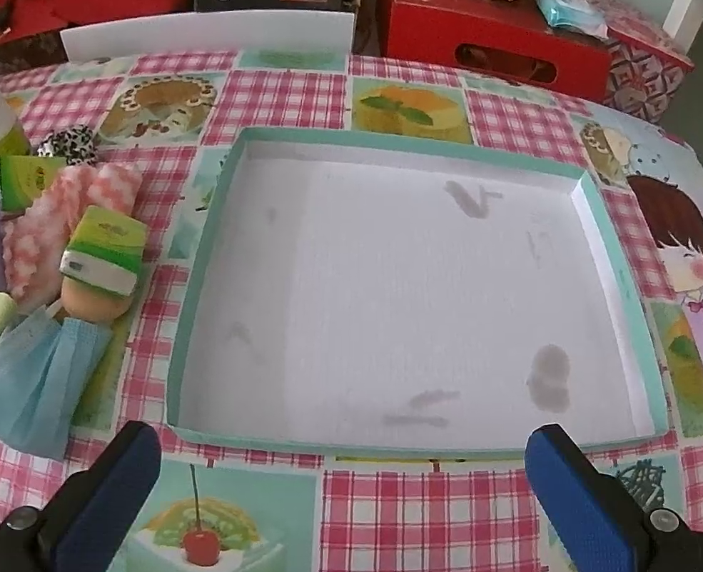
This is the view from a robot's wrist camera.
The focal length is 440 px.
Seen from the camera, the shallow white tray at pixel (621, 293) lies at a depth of 28 centimeters.
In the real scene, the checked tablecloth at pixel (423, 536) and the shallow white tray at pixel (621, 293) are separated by 22 centimeters, point to point.
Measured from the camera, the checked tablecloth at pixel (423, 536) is 20 centimeters away.
